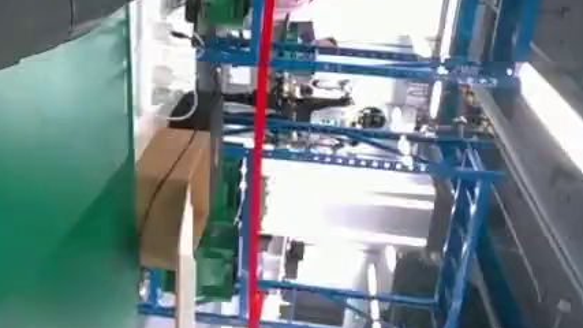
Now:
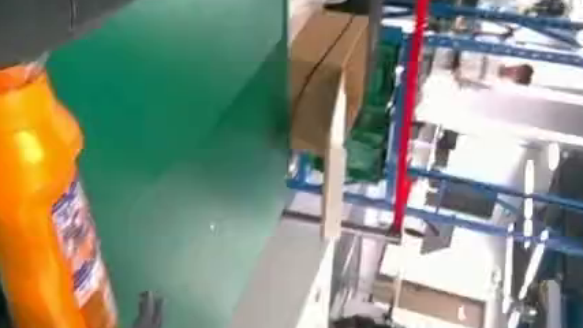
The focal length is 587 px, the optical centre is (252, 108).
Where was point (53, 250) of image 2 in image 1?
out of view
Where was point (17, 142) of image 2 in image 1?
out of view
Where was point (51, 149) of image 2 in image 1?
out of view
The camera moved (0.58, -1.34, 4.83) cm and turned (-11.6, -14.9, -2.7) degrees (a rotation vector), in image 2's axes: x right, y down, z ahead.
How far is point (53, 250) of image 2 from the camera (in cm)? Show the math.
Same point in image 1: out of view, so can't triangulate
Estimated depth ~ 40.9 cm
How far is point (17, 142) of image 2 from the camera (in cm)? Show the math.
Same point in image 1: out of view, so can't triangulate
Estimated depth ~ 37.3 cm
